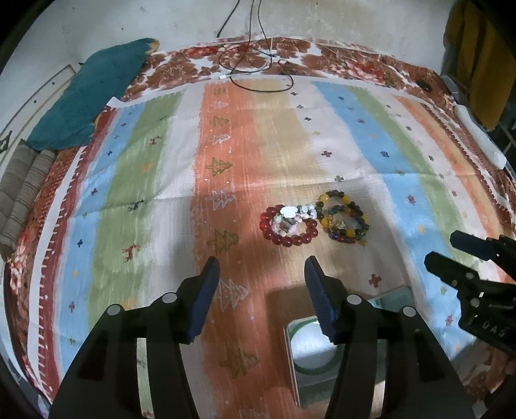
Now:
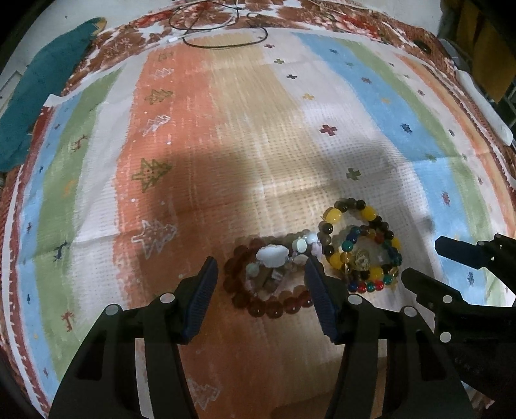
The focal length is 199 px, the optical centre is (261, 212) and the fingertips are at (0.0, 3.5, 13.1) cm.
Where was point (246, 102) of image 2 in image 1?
[277, 134]
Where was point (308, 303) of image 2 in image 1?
[307, 241]
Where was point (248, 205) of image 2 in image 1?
[276, 189]
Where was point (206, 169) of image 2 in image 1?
[253, 168]
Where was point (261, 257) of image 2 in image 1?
[282, 211]
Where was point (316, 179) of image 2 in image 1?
[315, 179]
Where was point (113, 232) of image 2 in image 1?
[190, 195]
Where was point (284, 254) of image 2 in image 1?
[295, 211]
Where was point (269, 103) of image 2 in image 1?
[291, 136]
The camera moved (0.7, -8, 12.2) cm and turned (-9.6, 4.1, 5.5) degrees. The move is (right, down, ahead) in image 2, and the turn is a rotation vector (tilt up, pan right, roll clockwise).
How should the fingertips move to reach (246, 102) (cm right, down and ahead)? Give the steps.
Same point in image 1: (277, 134)
Lens distortion: too large to triangulate
Estimated depth ≈ 20.8 cm
Right of the camera ≈ -1.8 cm
Down from the camera ≈ -13.0 cm
From the fingertips = (right, down, depth) - fingertips = (-1.8, -13.0, 20.8) - (0.0, 3.5, 13.1) = (-1.8, -16.5, 7.7) cm
Between the fingers? no
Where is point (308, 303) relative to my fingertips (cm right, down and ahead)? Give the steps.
Same point in image 1: (307, 241)
Lens distortion: too large to triangulate
Estimated depth ≈ 13.7 cm
Right of the camera ≈ 3.6 cm
Down from the camera ≈ 6.9 cm
From the fingertips = (right, down, depth) - fingertips = (3.6, 6.9, 13.7) - (0.0, 3.5, 13.1) = (3.6, 3.4, 0.6) cm
Between the fingers? no
